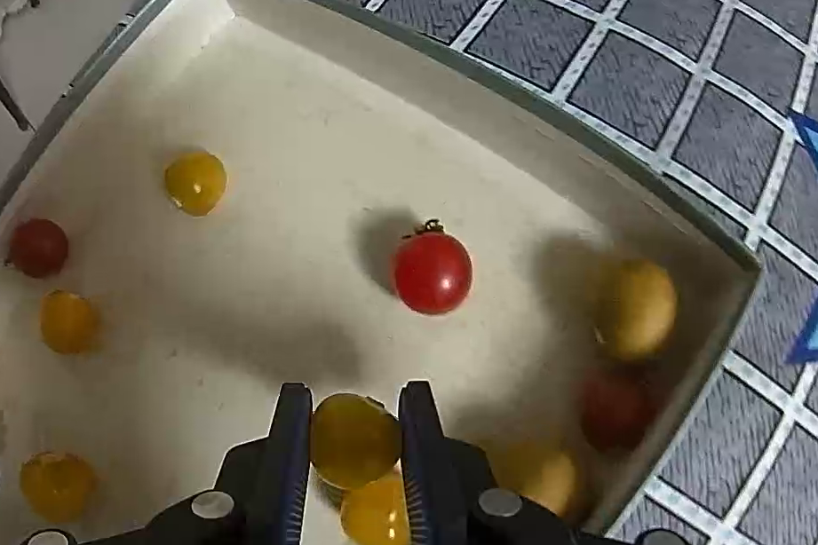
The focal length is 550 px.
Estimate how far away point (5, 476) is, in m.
0.17
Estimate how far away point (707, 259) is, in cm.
11.8
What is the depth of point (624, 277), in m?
0.12
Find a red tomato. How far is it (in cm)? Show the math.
Location: (432, 272)
Edges: (401, 242), (461, 302)
Size in pixels = √((461 - 401)² + (302 - 242)²) = 85 px
True size ≈ 2.2 cm
Depth = focal length · true size / size in pixels = 550 · 2.2 / 85 = 14.2 cm
